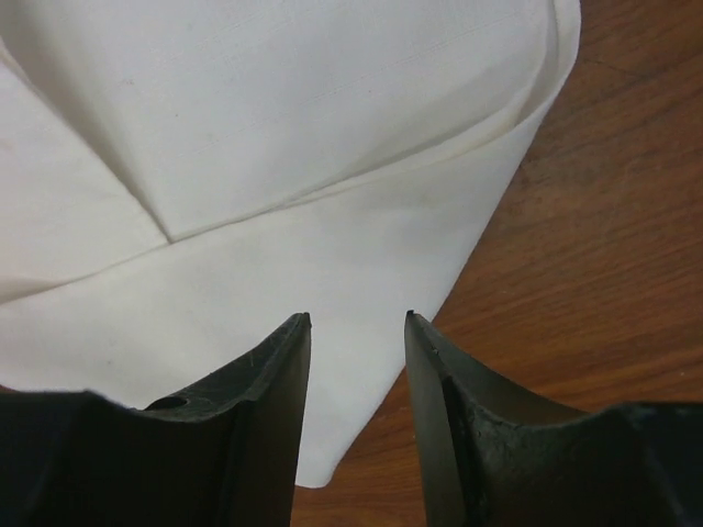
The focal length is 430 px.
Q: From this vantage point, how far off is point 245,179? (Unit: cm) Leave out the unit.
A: 20.2
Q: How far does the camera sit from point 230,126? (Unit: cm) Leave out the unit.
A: 19.1
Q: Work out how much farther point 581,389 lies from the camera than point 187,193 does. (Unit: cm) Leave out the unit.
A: 3.2
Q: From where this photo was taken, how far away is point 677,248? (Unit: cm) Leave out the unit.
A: 19.6
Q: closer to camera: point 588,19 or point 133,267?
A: point 588,19
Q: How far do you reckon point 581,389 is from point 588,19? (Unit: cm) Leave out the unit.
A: 18.3
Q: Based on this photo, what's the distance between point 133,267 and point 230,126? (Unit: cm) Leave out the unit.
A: 9.7
